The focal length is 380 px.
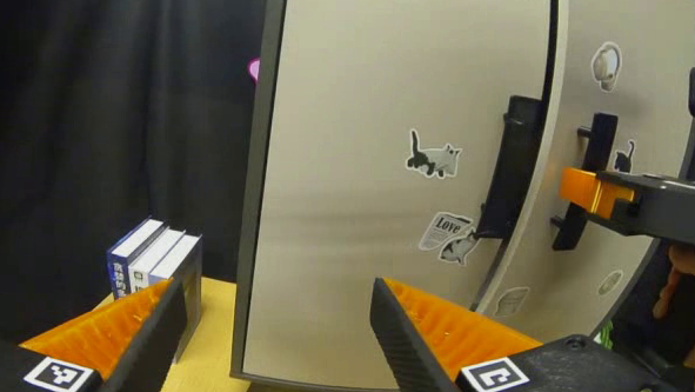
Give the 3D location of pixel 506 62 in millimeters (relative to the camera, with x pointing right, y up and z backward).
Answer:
(147, 124, -297)

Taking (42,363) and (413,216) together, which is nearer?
(42,363)

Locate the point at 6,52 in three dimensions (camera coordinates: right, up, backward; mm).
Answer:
(-559, 238, -385)

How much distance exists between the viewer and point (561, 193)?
32.9 centimetres

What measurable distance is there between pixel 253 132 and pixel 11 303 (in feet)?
2.340

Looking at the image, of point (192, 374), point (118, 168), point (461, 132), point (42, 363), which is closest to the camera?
point (42, 363)

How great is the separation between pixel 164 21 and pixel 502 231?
35.25 inches

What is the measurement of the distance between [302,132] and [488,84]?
0.174m

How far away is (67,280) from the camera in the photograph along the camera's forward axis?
0.678 meters

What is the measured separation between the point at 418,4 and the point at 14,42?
2.085ft

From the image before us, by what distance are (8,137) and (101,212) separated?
1.115 ft

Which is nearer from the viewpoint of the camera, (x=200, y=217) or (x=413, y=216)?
(x=413, y=216)

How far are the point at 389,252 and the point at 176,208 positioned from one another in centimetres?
72.3

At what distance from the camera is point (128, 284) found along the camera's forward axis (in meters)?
0.498

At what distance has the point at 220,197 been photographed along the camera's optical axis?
35.79 inches

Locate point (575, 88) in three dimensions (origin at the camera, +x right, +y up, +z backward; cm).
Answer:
(22.3, 9.8, -29.9)

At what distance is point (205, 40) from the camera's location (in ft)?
2.528

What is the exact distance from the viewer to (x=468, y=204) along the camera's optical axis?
35.4 cm

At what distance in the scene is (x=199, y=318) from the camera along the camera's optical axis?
71.4cm

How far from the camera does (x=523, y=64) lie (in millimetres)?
297

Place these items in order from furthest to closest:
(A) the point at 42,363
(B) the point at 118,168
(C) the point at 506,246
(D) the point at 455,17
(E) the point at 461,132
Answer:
(B) the point at 118,168
(C) the point at 506,246
(E) the point at 461,132
(D) the point at 455,17
(A) the point at 42,363

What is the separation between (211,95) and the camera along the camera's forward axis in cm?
81.8

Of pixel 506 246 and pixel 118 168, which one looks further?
pixel 118 168
